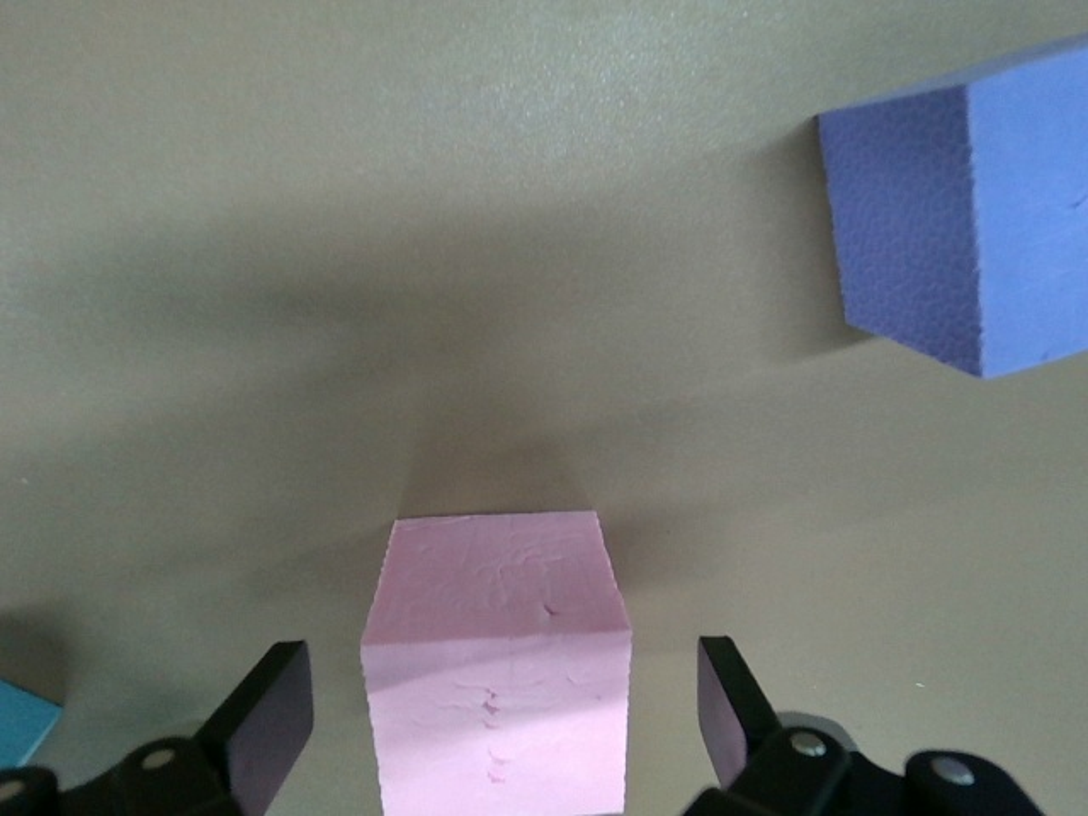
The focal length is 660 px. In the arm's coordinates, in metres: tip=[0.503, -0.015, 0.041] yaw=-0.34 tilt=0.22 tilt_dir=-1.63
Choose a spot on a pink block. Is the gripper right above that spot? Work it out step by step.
Pink block: at (497, 638)
Spot straight below the gripper: (504, 650)
Offset right in the picture ≈ -0.001 m
Offset up in the picture ≈ 0.015 m
Picture right, in the arm's axes = (cos(yaw), sin(yaw)) = (cos(-0.34), sin(-0.34)) = (0.943, -0.333)
Picture up, in the arm's axes = (-sin(yaw), cos(yaw)) = (0.333, 0.943)
Move = offset right × picture right + offset up × picture up = -0.001 × (0.943, -0.333) + 0.015 × (0.333, 0.943) = (0.004, 0.014) m
Goal = tip + move = (0.503, -0.015) + (0.004, 0.014) = (0.507, -0.001) m
Distance to move = √(0.004² + 0.014²) = 0.015 m
Lined up (within 0.02 m)? 0.015 < 0.02, so yes
